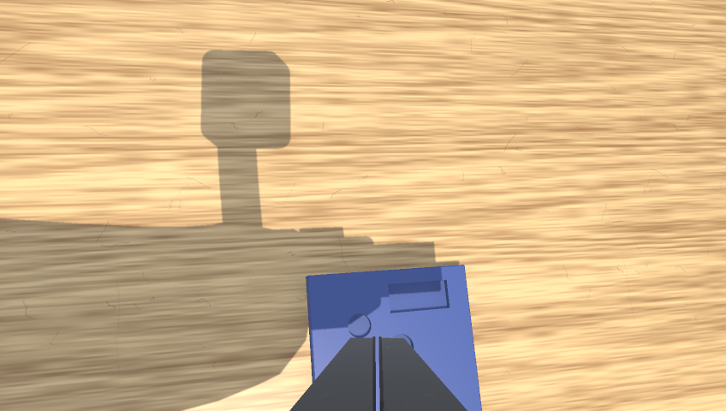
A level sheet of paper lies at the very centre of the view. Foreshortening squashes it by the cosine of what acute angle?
~17°
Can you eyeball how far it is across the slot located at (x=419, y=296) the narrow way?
~0.5 inches
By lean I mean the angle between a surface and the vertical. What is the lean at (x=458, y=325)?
~90°
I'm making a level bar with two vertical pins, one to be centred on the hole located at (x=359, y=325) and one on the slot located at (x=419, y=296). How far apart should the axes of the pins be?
~1.2 inches
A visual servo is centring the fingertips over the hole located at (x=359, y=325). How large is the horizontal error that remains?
~0.6 inches
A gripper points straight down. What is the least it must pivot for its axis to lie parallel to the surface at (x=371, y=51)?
~90°
